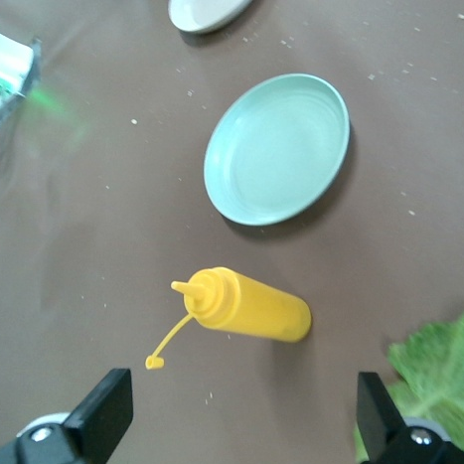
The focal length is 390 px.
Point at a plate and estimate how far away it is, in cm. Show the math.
Position in the image: (276, 148)
Edges: (217, 209), (336, 90)
Apparent span = sqrt((336 - 217)^2 + (209 - 90)^2) = 168 px
Physical span ≈ 19.7 cm
Depth = focal length * physical span / apparent span = 390 * 19.7 / 168 = 45.7 cm
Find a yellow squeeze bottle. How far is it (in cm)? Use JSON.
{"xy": [226, 300], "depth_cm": 27.8}
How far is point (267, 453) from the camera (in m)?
0.38
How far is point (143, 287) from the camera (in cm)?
54.1
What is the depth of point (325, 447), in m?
0.35
